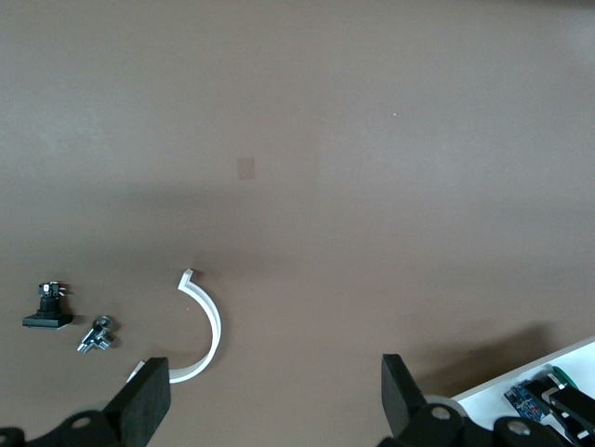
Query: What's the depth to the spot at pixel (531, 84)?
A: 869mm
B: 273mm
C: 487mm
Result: C
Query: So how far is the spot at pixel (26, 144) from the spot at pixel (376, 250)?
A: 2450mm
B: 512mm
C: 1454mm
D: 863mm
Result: B
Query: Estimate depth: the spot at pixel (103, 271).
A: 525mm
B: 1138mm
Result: A
